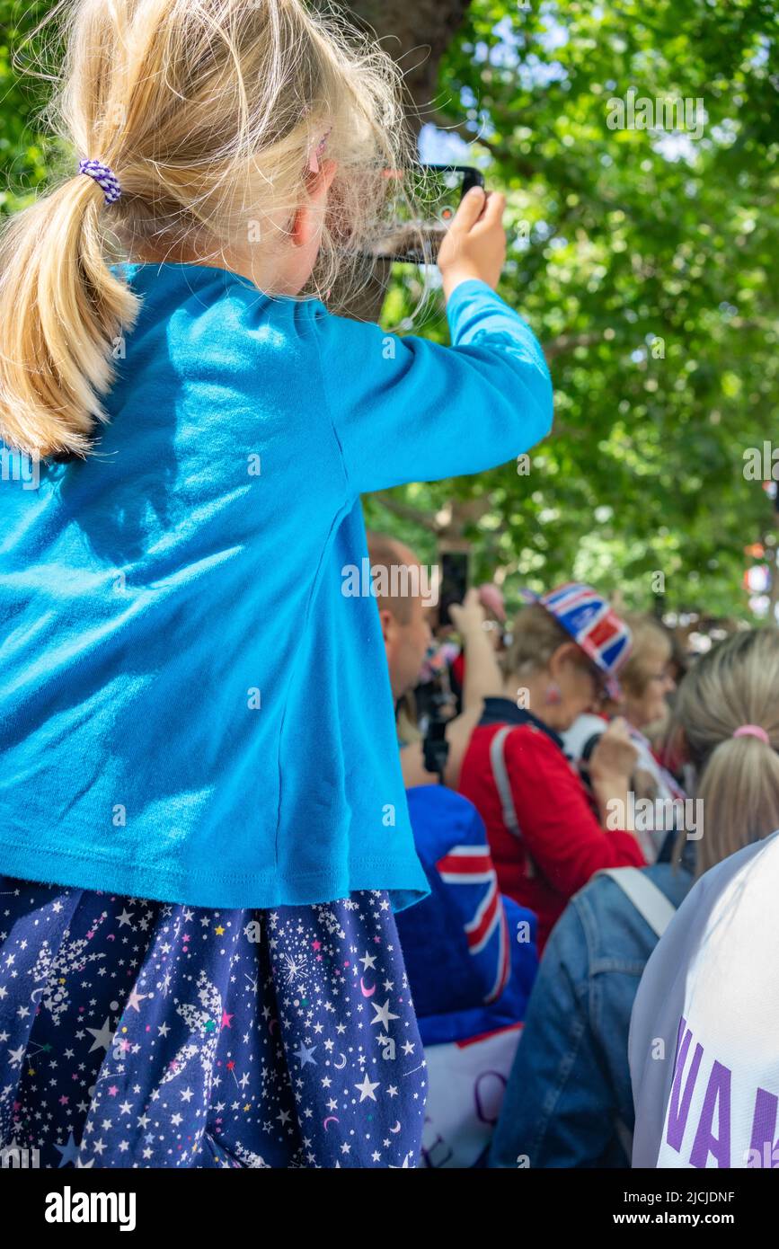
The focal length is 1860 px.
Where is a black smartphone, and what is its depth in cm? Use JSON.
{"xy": [426, 214], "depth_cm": 180.3}
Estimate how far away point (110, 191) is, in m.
1.508
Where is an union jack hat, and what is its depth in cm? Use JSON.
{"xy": [592, 627], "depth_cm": 348.7}
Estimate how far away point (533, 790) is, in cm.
271.2
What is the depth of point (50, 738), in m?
1.476
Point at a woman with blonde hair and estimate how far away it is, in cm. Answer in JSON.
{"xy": [537, 762], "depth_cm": 274.3}
